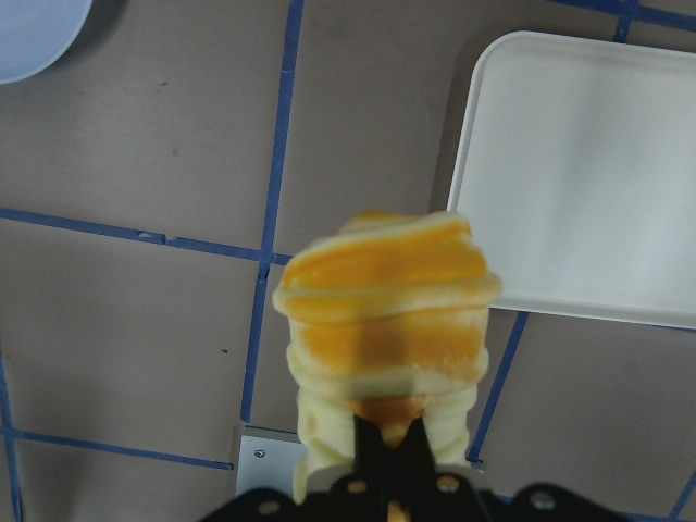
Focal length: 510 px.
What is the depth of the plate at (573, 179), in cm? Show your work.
Actual size ≈ 22.5 cm
Opposite edges: (566, 315), (595, 41)
Size in pixels = √((595 - 566)² + (315 - 41)²) = 276 px
Depth = focal length · actual size / size in pixels = 510 · 22.5 / 276 = 41.6 cm
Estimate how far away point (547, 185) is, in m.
0.412
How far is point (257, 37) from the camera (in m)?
0.373
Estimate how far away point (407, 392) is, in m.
0.139
